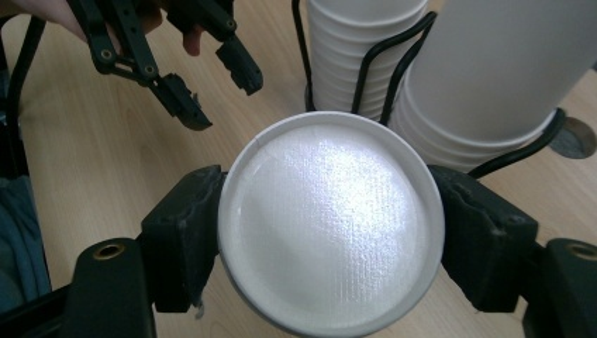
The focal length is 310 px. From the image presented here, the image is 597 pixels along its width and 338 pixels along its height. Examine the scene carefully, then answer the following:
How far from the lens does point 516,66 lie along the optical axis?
12.9 centimetres

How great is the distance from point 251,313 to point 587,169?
13.59 inches

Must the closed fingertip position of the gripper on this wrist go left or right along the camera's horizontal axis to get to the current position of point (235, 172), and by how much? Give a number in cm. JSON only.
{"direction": "left", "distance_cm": 2.6}

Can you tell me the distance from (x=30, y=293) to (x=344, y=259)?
0.333 meters

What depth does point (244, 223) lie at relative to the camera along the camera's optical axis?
82mm

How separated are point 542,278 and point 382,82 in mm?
213

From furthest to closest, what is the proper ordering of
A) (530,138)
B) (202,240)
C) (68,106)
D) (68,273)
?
(68,106) → (68,273) → (530,138) → (202,240)

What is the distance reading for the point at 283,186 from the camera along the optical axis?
0.084 metres

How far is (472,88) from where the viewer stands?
14.7 cm

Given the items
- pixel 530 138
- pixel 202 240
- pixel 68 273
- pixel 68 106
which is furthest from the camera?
pixel 68 106

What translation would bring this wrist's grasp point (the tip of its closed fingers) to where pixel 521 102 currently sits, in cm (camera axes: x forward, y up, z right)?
(3.1, 3.8, 9.7)

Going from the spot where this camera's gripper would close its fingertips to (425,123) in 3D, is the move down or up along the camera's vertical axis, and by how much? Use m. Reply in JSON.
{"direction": "up", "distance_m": 0.034}

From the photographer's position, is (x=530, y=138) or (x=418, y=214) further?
(x=530, y=138)

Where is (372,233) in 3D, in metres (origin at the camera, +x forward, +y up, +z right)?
(0.081, -0.017, 0.020)

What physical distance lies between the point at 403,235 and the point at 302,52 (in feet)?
0.797

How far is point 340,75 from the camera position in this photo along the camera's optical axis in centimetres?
24.9

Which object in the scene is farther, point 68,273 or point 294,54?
point 294,54

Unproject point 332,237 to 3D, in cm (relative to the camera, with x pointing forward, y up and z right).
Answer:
(8.1, -1.8, 0.9)

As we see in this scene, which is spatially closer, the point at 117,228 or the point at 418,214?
the point at 418,214

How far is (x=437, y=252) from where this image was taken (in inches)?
3.04

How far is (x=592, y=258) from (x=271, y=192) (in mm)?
71

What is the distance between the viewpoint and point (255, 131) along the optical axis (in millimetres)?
338

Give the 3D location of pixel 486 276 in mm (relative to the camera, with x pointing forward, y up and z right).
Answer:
(70, -25, 44)

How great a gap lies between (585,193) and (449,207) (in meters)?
0.304

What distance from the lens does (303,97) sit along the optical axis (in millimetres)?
351

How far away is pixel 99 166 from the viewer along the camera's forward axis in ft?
1.103

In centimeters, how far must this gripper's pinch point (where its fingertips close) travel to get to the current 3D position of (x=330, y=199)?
2.9
